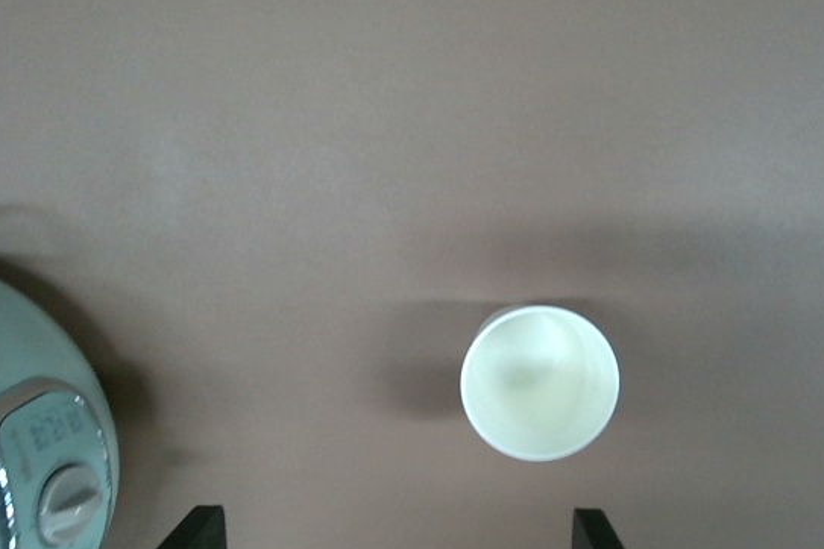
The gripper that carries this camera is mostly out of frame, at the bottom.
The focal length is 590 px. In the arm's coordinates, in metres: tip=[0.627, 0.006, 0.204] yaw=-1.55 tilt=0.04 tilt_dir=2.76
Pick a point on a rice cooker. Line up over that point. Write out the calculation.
Rice cooker: at (22, 510)
Going straight down, the gripper lands at: (425, 373)
Offset right in the picture ≈ -0.185 m
Offset up in the picture ≈ -0.037 m
Picture right, in the arm's axes = (cos(yaw), sin(yaw)) = (cos(-1.55), sin(-1.55)) = (0.021, -1.000)
Picture up, in the arm's axes = (-sin(yaw), cos(yaw)) = (1.000, 0.021)
Move = offset right · picture right + offset up · picture up = -0.185 · (0.021, -1.000) + (-0.037) · (1.000, 0.021) = (-0.041, 0.184) m
Target = tip + move = (0.627, 0.006) + (-0.041, 0.184) = (0.586, 0.190) m
Length of the move = √((-0.041)² + 0.184²) = 0.189 m
Lined up before the move (within 0.02 m)? 0.189 ≥ 0.02, so no
